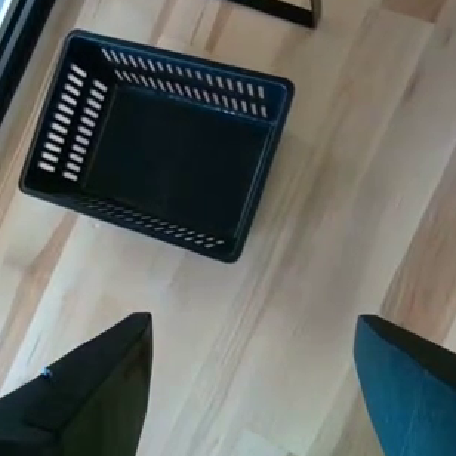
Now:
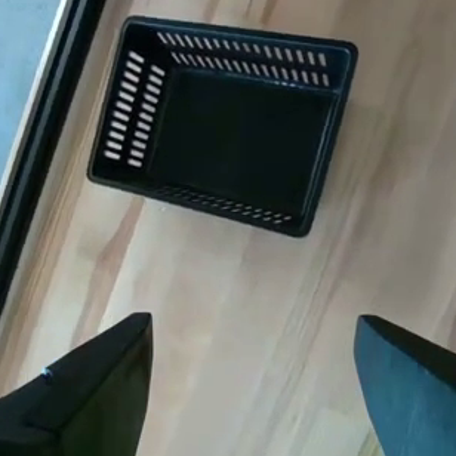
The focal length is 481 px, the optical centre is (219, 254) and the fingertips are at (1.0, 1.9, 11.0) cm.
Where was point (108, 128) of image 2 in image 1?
[45, 139]
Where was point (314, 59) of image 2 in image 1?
[253, 91]
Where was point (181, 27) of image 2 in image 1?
[125, 46]
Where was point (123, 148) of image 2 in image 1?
[59, 161]
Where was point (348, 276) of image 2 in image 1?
[274, 303]
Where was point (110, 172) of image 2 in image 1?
[43, 184]
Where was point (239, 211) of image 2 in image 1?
[172, 233]
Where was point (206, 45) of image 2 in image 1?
[150, 66]
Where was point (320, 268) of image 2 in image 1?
[248, 294]
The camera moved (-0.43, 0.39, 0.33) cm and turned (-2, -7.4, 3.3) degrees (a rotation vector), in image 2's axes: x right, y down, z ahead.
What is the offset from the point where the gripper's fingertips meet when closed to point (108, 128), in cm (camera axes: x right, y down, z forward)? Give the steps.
In image 1: (45, 139)
Lens distortion: small
Corrected for the turn = (45, 139) rotated by (2, 7.4, -3.3) degrees = (105, 134)
Disparity in y = 134 - 128 = 6 px, too small to triangulate
Depth: about 32.9 cm
Right of the camera = (x - centre x) * depth / focal length = (108 - 219) * 32.9 / 481 = -7.6 cm
Down from the camera = (y - centre y) * depth / focal length = (128 - 254) * 32.9 / 481 = -8.6 cm
From the fingertips = (right, down, depth) - fingertips = (-7.6, -8.6, 32.9) - (1.0, 1.9, 11.0) = (-8.6, -10.5, 21.9) cm
Between the fingers? no
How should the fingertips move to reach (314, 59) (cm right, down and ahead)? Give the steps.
In image 1: (253, 91)
Lens distortion: small
Corrected for the turn = (253, 91) rotated by (2, 7.4, -3.3) degrees = (307, 66)
Disparity in x = 307 - 314 = -7 px, too small to triangulate
Depth: about 29.0 cm
Right of the camera = (x - centre x) * depth / focal length = (314 - 219) * 29.0 / 481 = 5.7 cm
Down from the camera = (y - centre y) * depth / focal length = (59 - 254) * 29.0 / 481 = -11.8 cm
From the fingertips = (right, down, depth) - fingertips = (5.7, -11.8, 29.0) - (1.0, 1.9, 11.0) = (4.7, -13.7, 18.0) cm
Between the fingers? no
